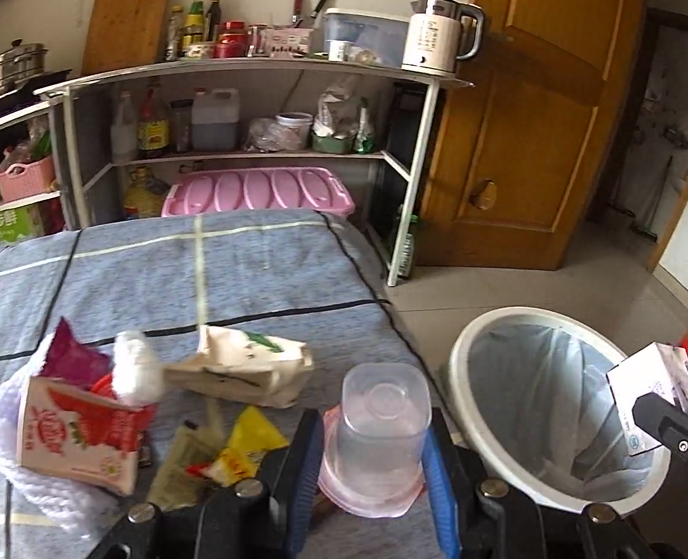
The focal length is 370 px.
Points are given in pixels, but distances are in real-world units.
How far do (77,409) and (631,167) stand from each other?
3441mm

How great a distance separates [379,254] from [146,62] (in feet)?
3.71

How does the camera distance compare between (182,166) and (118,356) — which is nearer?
(118,356)

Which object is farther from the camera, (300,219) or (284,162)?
(284,162)

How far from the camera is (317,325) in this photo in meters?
0.30

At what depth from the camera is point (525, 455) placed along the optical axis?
0.37 metres

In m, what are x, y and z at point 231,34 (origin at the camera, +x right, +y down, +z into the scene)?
(-0.381, -0.820, 0.967)

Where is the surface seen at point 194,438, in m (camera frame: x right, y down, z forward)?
(-0.088, 0.089, 0.183)

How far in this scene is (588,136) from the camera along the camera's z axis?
1.15m

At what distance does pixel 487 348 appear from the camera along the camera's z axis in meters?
0.34

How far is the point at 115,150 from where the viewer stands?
1.01 metres

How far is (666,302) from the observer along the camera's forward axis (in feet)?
5.21

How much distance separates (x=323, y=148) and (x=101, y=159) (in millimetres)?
764

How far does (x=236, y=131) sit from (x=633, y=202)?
3192mm

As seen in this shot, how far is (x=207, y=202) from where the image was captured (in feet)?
3.11

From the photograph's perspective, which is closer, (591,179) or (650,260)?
(591,179)

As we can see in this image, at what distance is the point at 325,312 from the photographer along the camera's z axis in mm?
318
